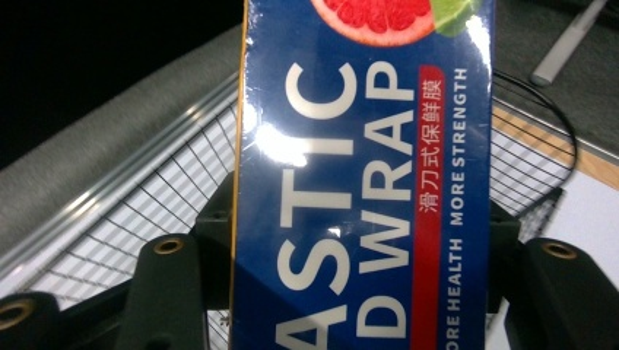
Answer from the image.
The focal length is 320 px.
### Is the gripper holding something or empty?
Holding something

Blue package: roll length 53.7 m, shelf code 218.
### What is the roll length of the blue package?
The roll length of the blue package is 53.7 m.

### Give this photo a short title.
Plastic wrap box held by gripper

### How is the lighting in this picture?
The light is uneven, with bright glare on the shiny blue packaging and a very dark area at the upper left.

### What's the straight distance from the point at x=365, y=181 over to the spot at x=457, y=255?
2.2 cm

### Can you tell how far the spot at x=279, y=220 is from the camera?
5.8 cm

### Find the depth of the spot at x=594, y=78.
113.6 cm

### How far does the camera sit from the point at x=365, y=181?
5.7 cm

